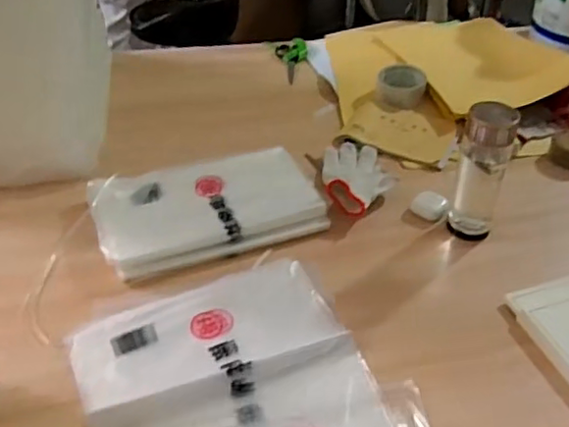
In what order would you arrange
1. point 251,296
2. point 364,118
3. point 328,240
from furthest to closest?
point 364,118 > point 328,240 > point 251,296

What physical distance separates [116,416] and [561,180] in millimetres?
742

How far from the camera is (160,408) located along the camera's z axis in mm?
618

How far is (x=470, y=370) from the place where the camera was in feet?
2.256

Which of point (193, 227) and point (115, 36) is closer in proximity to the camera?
point (193, 227)

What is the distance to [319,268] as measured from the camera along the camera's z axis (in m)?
0.786

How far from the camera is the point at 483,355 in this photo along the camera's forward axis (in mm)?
695

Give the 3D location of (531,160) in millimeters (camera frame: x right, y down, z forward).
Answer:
(401, -87, 959)

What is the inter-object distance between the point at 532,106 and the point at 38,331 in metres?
0.870

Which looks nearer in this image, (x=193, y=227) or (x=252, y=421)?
(x=252, y=421)

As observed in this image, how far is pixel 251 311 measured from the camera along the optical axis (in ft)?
2.409

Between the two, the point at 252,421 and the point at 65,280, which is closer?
the point at 252,421

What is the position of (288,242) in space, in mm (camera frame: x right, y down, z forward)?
(7, 40, 833)

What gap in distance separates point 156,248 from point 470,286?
0.406 metres

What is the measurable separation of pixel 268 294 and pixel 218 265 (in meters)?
0.089

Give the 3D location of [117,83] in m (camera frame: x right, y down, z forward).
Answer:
(-0.309, -0.241, 1.168)

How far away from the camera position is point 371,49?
1.260 metres

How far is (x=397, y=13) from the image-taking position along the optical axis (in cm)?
147.1

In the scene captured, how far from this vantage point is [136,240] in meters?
0.797

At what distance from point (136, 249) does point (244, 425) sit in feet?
0.917

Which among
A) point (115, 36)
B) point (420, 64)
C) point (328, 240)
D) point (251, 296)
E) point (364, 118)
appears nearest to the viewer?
point (251, 296)

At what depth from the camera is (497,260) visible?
0.808 metres

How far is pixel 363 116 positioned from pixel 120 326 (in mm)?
565
